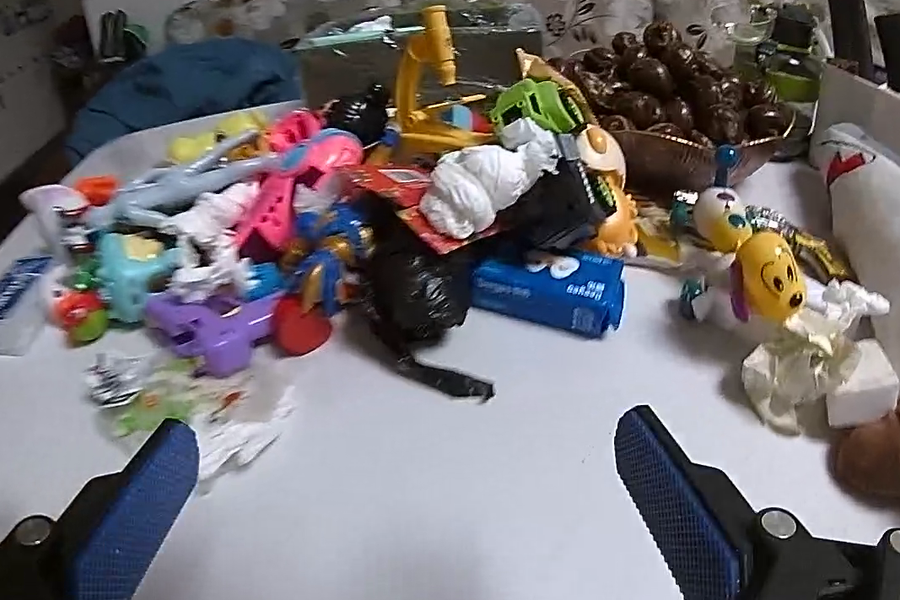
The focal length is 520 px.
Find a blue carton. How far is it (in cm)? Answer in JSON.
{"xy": [577, 289], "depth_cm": 25.5}
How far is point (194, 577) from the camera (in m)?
0.178
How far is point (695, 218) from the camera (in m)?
0.286
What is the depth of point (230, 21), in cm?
140.4
